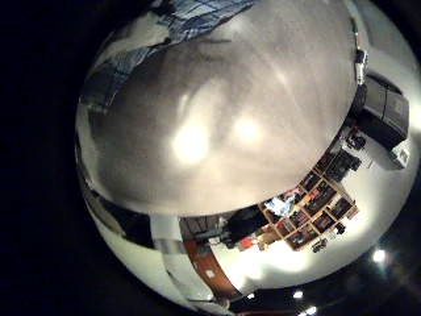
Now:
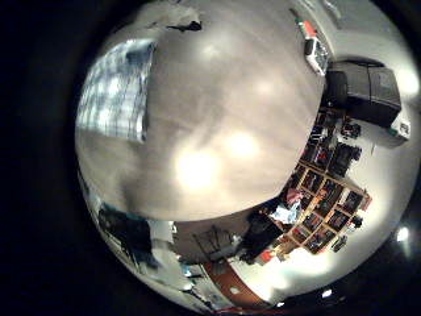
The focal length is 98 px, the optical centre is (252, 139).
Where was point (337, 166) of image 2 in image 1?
[335, 171]
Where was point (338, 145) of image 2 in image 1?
[341, 152]
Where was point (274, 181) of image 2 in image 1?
[302, 173]
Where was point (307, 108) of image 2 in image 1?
[344, 109]
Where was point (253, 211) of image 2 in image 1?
hidden
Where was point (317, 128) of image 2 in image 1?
hidden
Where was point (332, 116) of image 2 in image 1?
hidden
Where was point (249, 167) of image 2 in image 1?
[298, 155]
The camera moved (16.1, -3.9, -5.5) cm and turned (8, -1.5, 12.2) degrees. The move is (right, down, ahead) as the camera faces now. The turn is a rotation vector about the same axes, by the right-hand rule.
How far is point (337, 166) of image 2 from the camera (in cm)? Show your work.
Match in image 1: (335, 171)
Lens distortion: too large to triangulate
Estimated depth: about 142.0 cm
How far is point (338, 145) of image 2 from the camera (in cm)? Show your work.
Match in image 1: (341, 152)
Lens distortion: too large to triangulate
Estimated depth: about 143.4 cm
